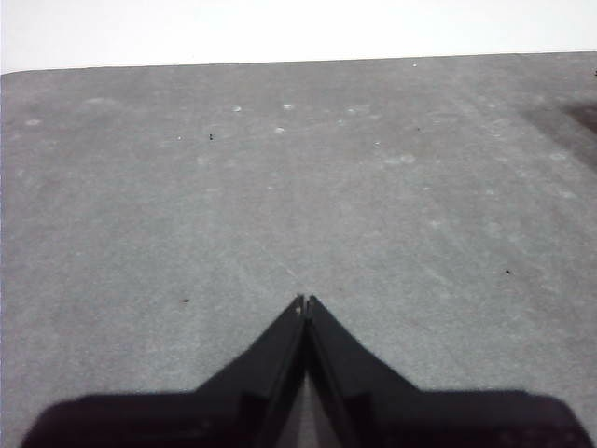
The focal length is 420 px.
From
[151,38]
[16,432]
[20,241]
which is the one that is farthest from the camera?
[151,38]

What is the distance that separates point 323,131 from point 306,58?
0.865 feet

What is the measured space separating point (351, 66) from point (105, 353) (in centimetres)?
56.6

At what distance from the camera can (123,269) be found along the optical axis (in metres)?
0.294

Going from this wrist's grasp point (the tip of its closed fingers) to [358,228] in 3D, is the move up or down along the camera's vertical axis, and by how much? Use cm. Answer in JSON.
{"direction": "up", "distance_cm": 2.4}

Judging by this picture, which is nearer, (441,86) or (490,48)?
(441,86)

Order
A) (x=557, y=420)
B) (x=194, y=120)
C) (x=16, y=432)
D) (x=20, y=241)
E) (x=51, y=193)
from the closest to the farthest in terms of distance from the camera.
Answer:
(x=557, y=420) → (x=16, y=432) → (x=20, y=241) → (x=51, y=193) → (x=194, y=120)

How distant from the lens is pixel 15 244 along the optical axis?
31.6 centimetres

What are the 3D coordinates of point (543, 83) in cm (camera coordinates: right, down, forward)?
(33.8, -20.1, 60.6)

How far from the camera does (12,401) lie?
215 millimetres

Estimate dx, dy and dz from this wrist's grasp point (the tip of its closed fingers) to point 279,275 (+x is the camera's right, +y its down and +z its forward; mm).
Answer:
(-18, 8, 157)

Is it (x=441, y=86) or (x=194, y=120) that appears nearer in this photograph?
(x=194, y=120)

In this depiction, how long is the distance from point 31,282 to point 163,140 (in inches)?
8.55

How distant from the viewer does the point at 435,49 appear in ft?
2.302

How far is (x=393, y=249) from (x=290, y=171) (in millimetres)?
141

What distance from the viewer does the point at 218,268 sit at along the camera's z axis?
295 mm

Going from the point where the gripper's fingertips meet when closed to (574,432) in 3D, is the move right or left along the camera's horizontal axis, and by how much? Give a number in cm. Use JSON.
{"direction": "right", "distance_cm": 3.4}

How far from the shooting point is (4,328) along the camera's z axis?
0.252 metres

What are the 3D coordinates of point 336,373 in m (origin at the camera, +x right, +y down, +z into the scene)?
(0.006, 0.030, 0.085)

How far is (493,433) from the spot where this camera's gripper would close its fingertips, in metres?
0.084

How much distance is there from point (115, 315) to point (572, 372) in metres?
0.264

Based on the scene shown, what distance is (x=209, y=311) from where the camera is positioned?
0.264 m

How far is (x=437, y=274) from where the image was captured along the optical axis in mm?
291

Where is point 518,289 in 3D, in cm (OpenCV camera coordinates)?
(14.0, 4.3, 28.1)

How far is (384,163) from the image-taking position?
1.372 feet

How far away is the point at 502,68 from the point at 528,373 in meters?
0.564

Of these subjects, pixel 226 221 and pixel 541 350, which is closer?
pixel 541 350
